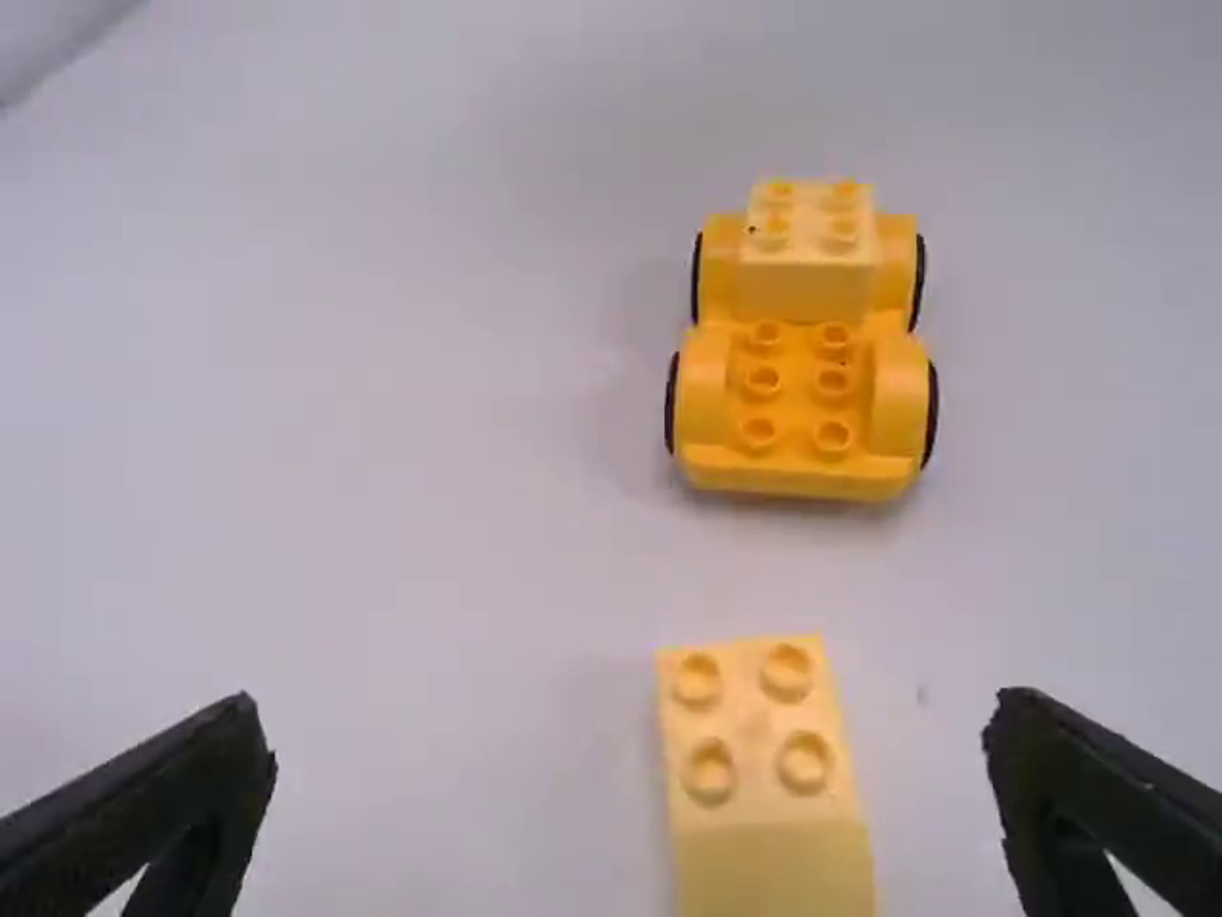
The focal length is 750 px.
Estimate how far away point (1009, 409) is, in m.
0.197
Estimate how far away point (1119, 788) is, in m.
0.071
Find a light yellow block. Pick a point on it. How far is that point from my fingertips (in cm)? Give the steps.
Where the fingertips would meet: at (631, 736), depth ~ 9.5 cm
Light yellow block: at (770, 841), depth ~ 12.3 cm
Forward = object depth - fingertip depth = 12.3 - 9.5 = 2.8 cm
Right of the fingertips ~ 2.3 cm
Down from the fingertips ~ 2.8 cm
Straight-line distance = sqrt(forward**2 + right**2 + down**2) = sqrt(2.8**2 + 2.3**2 + 2.8**2) = 4.6 cm
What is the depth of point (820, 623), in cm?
16.6
